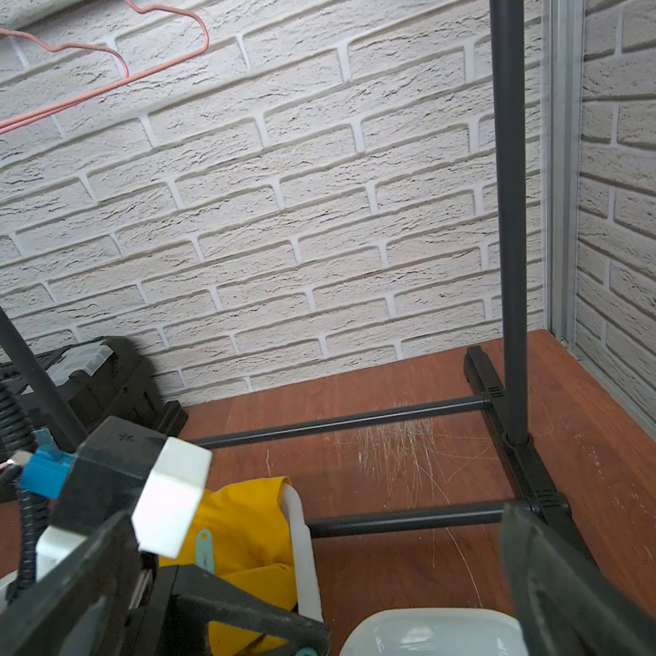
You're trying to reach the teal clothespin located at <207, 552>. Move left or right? Hmm, left.
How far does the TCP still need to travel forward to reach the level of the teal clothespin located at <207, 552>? 14.5 centimetres ahead.
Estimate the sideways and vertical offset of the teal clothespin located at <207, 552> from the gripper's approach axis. It's 10.4 centimetres left and 23.0 centimetres down.
